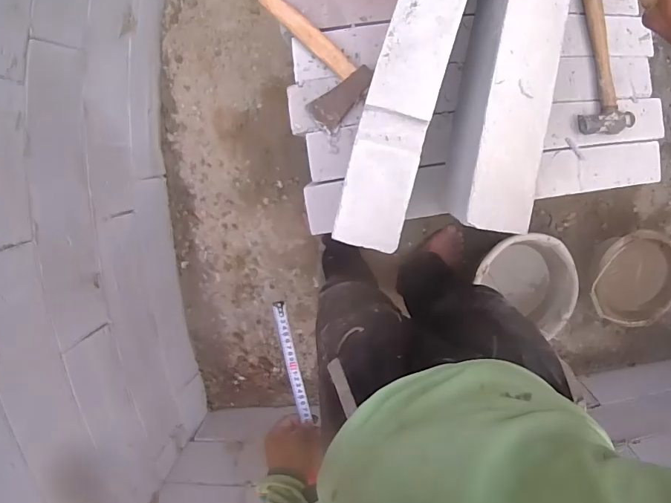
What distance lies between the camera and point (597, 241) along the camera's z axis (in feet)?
3.91

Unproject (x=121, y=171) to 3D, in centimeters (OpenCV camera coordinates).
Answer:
(-54.3, -18.4, 103.5)

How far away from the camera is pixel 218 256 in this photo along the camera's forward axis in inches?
52.12

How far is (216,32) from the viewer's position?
3.904ft

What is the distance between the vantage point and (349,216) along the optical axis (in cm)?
48.7

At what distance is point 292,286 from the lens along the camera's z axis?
4.217ft

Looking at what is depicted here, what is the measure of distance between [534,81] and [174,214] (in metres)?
1.10

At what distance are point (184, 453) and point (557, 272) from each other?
115.7 cm

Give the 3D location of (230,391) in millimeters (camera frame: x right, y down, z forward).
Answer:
(-350, 429, 1382)

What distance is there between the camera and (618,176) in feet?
2.08

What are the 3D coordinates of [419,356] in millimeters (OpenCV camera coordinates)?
(102, 132, 558)

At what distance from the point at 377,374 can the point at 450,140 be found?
34.2 centimetres

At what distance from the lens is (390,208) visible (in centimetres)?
47.9

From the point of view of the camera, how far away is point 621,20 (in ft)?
1.90

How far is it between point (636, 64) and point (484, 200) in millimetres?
427

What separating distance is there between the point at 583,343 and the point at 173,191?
4.323 ft

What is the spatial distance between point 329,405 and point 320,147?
1.177 ft

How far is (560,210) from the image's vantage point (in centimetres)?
118.1
